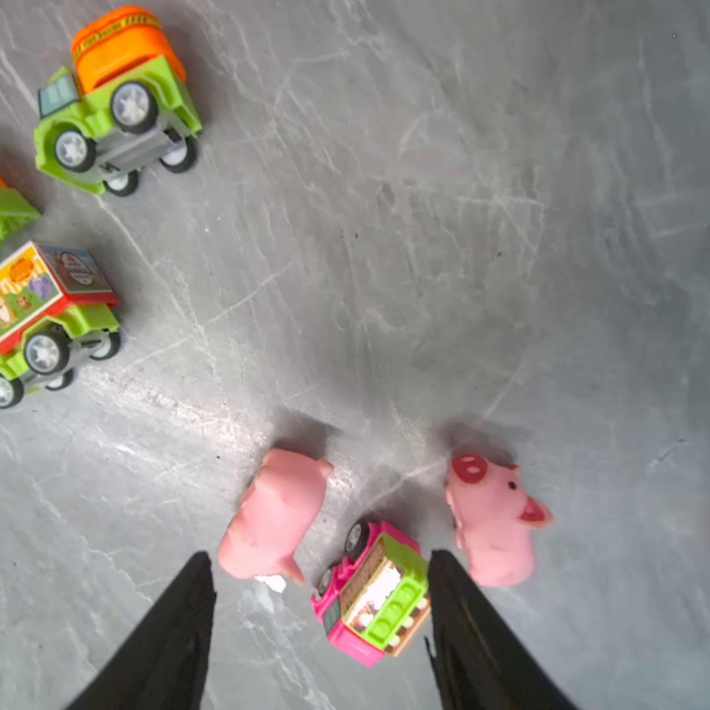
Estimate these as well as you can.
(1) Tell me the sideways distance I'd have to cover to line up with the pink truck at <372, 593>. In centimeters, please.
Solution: right 1.7cm
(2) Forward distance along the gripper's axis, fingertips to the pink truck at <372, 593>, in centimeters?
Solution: 2.6cm
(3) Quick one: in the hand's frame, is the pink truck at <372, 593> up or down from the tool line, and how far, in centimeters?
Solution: down 4.5cm
